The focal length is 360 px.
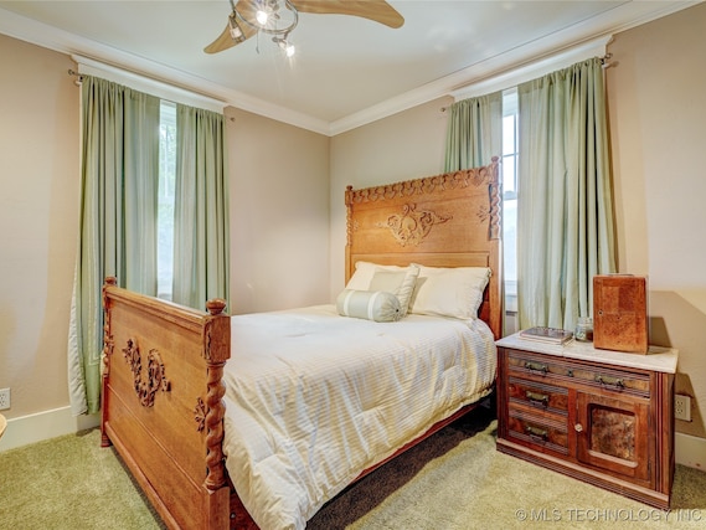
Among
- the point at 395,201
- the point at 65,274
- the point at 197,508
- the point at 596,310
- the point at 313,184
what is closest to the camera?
the point at 197,508

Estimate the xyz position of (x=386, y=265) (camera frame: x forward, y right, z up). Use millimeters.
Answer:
(3379, 312, 0)

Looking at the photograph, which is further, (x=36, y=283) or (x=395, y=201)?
(x=395, y=201)

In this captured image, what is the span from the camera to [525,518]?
1612 millimetres

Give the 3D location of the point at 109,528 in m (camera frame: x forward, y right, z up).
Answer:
(1.52, -1.05, -1.14)

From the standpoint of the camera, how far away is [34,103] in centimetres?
229

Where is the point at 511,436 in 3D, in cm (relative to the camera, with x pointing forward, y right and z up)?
(215, 94, -102)

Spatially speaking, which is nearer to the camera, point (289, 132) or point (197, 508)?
point (197, 508)

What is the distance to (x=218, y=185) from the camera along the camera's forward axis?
3.10 m

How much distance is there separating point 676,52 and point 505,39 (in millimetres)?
970

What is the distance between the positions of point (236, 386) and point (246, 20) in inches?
64.3

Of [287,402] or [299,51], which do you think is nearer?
[287,402]

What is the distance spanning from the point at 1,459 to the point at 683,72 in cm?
453

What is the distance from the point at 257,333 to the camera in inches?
82.2

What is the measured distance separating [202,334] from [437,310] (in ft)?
6.15

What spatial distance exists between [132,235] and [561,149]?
10.1 feet

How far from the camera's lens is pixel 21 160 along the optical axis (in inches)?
88.5

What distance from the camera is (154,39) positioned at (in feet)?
8.00

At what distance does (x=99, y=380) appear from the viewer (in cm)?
242

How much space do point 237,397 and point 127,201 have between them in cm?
201

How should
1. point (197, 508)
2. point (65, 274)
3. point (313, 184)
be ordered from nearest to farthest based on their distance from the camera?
point (197, 508) → point (65, 274) → point (313, 184)

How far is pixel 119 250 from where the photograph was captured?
2526mm

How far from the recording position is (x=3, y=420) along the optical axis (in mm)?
1274
